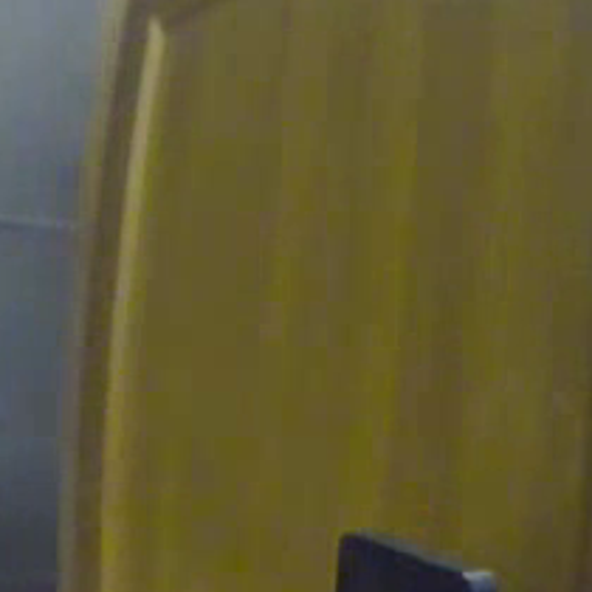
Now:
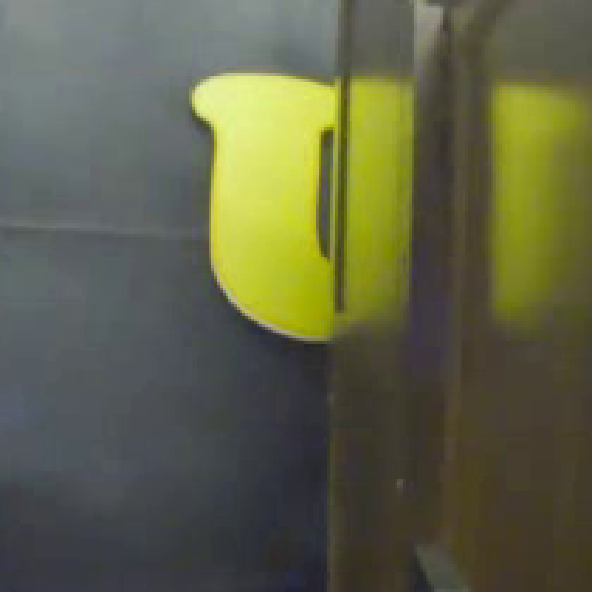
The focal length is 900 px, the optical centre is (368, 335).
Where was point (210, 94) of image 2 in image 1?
hidden
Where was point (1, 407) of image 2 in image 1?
out of view
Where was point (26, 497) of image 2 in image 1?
out of view
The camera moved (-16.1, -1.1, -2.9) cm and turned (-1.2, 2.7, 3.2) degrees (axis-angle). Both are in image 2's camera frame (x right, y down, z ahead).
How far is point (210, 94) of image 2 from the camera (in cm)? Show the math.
Same point in image 1: hidden, so can't triangulate
Depth by eye ≈ 90.1 cm
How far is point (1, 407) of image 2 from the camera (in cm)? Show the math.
Same point in image 1: out of view, so can't triangulate
Depth by eye ≈ 80.9 cm
